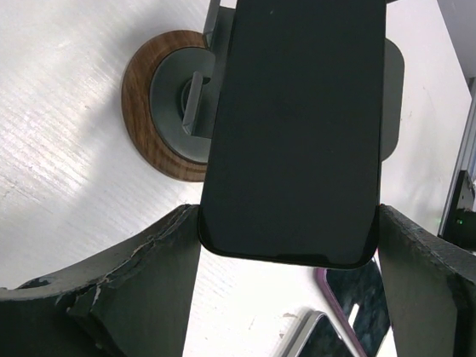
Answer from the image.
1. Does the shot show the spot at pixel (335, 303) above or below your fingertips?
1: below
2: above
1: below
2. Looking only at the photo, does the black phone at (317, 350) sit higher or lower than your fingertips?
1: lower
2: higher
1: lower
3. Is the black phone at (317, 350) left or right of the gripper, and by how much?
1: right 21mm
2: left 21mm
1: right 21mm
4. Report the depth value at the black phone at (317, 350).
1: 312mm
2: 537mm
1: 312mm
